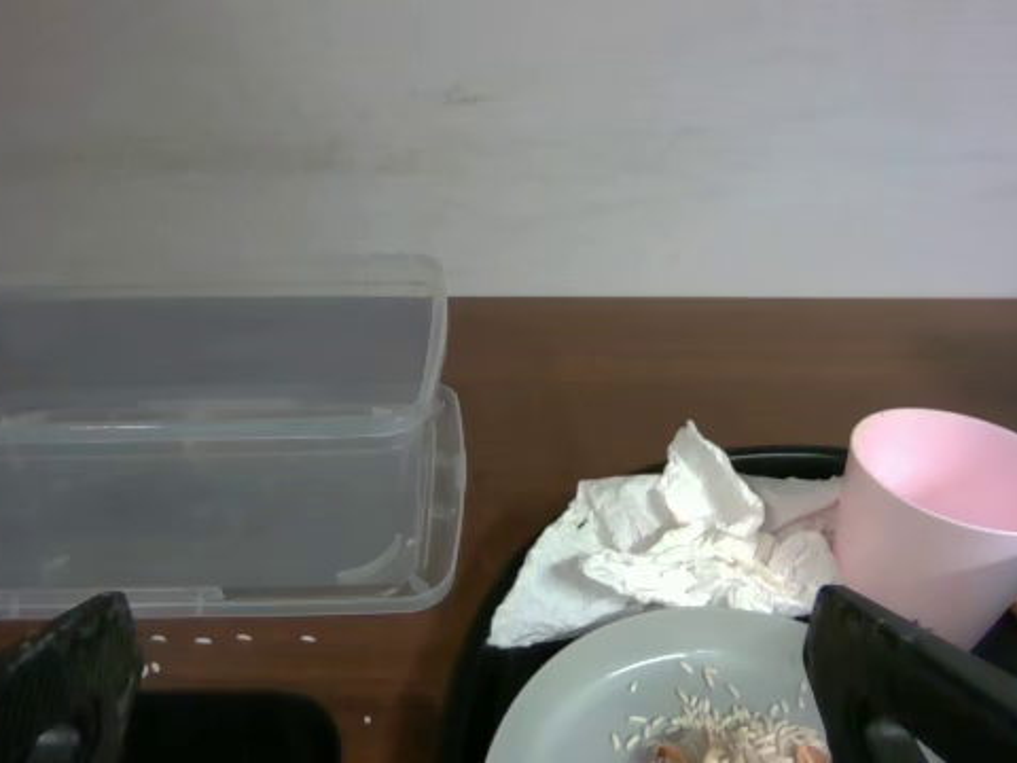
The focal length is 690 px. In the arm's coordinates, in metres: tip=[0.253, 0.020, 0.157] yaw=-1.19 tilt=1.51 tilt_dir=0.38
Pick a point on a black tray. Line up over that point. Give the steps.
Black tray: at (492, 670)
Spot straight below the gripper: below the image
Offset right in the image ≈ 0.005 m
Offset up in the image ≈ 0.117 m
Image right, in the arm's axes = (cos(yaw), sin(yaw)) = (cos(-1.19), sin(-1.19)) = (0.372, -0.928)
Image up, in the arm's axes = (-sin(yaw), cos(yaw)) = (0.928, 0.372)
Move = offset right × image right + offset up × image up = 0.005 × (0.372, -0.928) + 0.117 × (0.928, 0.372) = (0.110, 0.039) m
New position = tip + move = (0.253, 0.020) + (0.110, 0.039) = (0.363, 0.059) m
Length of the move = √(0.110² + 0.039²) = 0.117 m
Lined up to begin with (within 0.02 m)? 0.117 ≥ 0.02, so no
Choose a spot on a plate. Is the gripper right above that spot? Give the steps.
Plate: at (577, 700)
Spot straight below the gripper: below the image
Offset right in the image ≈ 0.037 m
Offset up in the image ≈ 0.100 m
Image right, in the arm's axes = (cos(yaw), sin(yaw)) = (cos(-1.19), sin(-1.19)) = (0.372, -0.928)
Image up, in the arm's axes = (-sin(yaw), cos(yaw)) = (0.928, 0.372)
Move = offset right × image right + offset up × image up = 0.037 × (0.372, -0.928) + 0.100 × (0.928, 0.372) = (0.107, 0.003) m
New position = tip + move = (0.253, 0.020) + (0.107, 0.003) = (0.360, 0.023) m
Length of the move = √(0.107² + 0.003²) = 0.107 m
Lined up (within 0.02 m)? 0.107 ≥ 0.02, so no
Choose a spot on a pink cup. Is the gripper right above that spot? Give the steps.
Pink cup: at (965, 501)
Spot straight below the gripper: below the image
Offset right in the image ≈ 0.207 m
Offset up in the image ≈ 0.161 m
Image right, in the arm's axes = (cos(yaw), sin(yaw)) = (cos(-1.19), sin(-1.19)) = (0.372, -0.928)
Image up, in the arm's axes = (-sin(yaw), cos(yaw)) = (0.928, 0.372)
Move = offset right × image right + offset up × image up = 0.207 × (0.372, -0.928) + 0.161 × (0.928, 0.372) = (0.226, -0.132) m
New position = tip + move = (0.253, 0.020) + (0.226, -0.132) = (0.479, -0.112) m
Length of the move = √(0.226² + (-0.132)²) = 0.262 m
Lined up (within 0.02 m)? 0.262 ≥ 0.02, so no
